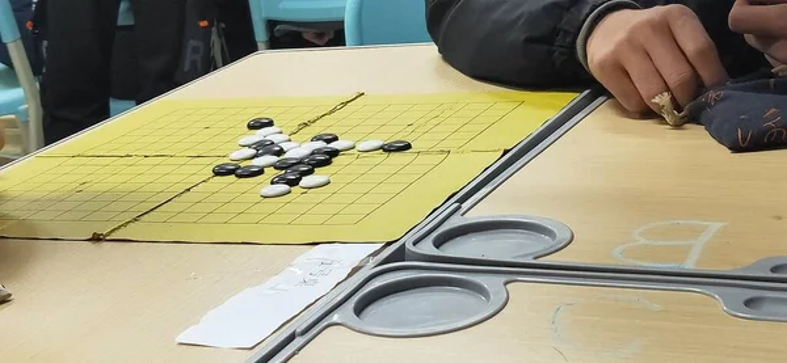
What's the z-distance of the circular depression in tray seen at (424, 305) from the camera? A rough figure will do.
~81 centimeters.
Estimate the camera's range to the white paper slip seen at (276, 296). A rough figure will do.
~85 centimeters.
